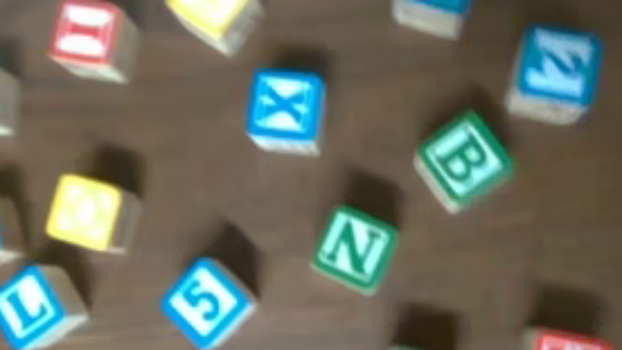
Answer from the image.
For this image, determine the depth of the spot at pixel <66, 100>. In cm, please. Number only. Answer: 37.4
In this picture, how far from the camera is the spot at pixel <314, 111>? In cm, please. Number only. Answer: 32.8
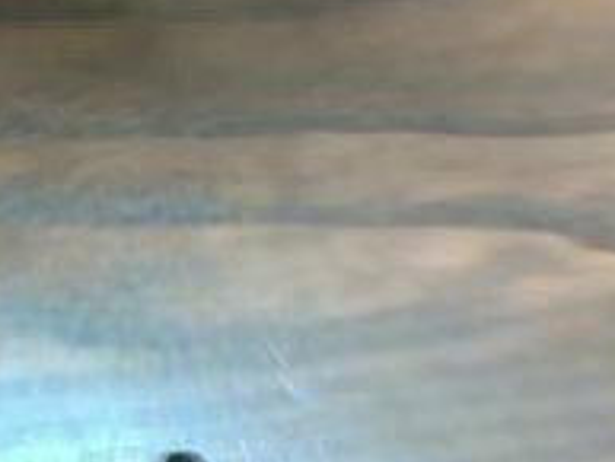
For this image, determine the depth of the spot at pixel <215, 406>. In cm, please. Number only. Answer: 17.0
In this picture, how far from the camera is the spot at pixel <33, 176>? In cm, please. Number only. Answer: 15.7
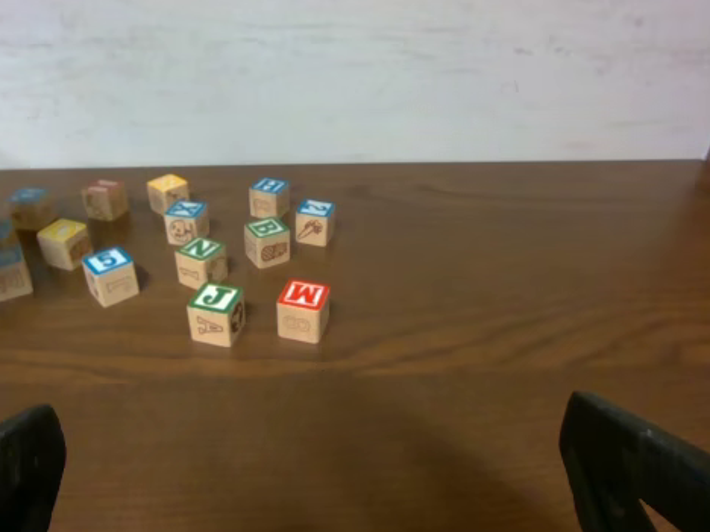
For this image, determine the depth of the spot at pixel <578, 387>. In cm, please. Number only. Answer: 32.6
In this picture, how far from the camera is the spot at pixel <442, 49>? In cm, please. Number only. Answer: 56.9
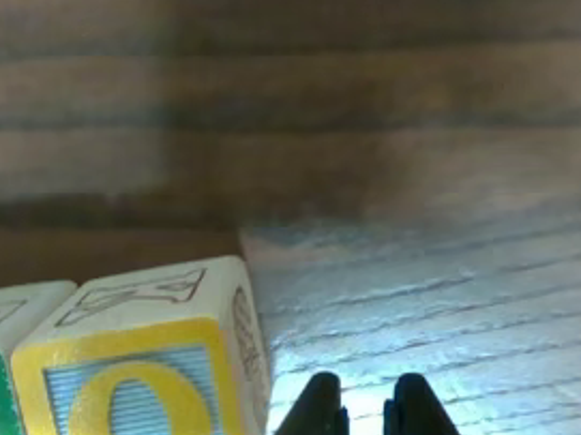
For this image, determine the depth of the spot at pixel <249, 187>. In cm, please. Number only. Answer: 12.3
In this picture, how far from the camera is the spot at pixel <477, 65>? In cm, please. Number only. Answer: 11.6
